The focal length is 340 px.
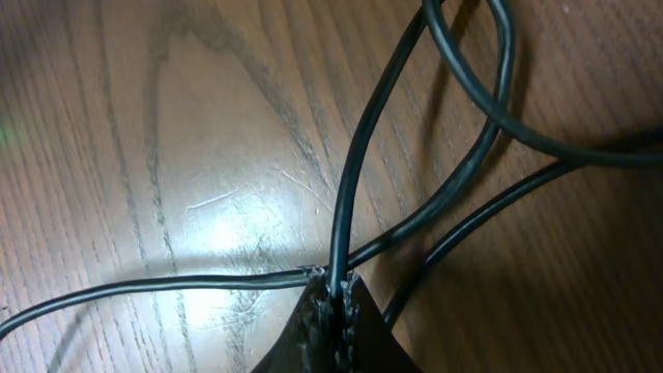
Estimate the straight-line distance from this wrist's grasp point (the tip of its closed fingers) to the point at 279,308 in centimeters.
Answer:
4.1

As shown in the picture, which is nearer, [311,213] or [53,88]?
[311,213]

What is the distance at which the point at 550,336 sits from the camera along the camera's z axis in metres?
0.110

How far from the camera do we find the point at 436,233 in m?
0.118

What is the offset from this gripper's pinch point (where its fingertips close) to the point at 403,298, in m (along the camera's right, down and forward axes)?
(0.027, 0.006, 0.024)

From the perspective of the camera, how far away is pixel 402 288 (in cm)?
11.9

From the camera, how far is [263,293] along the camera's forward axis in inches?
5.16

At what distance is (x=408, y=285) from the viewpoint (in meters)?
0.119

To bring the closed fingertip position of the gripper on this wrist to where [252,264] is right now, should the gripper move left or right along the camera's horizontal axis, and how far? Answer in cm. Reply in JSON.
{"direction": "left", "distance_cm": 3.0}

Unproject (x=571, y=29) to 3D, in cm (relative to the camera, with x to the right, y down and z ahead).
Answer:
(8.1, -5.2, 11.1)

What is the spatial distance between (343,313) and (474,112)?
3.23 inches

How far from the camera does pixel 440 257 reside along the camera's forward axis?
117 millimetres

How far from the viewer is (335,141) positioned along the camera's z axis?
0.126 meters

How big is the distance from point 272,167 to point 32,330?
5.46 inches

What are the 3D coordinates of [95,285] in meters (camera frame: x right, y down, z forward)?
(-0.103, 0.045, 0.148)

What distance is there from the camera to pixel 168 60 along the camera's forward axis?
0.143 metres

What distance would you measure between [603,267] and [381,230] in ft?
0.235

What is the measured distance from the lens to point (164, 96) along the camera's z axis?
143 mm

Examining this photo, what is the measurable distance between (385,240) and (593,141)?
0.075 m

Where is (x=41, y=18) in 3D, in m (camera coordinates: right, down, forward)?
(-0.136, -0.079, 0.158)

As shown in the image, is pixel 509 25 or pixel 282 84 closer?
pixel 509 25

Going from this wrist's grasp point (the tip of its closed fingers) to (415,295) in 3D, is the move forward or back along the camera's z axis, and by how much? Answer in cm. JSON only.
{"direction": "forward", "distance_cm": 2.4}

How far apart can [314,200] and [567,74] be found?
0.316ft

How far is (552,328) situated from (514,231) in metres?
0.034
